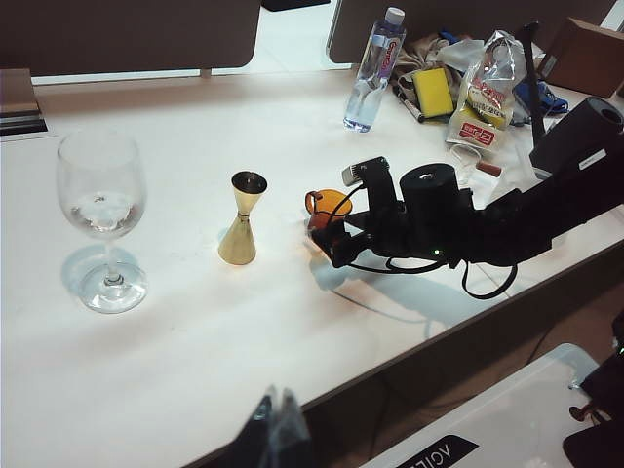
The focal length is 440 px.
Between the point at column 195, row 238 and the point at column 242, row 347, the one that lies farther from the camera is the point at column 195, row 238.
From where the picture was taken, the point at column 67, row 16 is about 71 cm away.
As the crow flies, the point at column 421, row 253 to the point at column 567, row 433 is 29 cm.
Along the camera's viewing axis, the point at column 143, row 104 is 81 cm out.
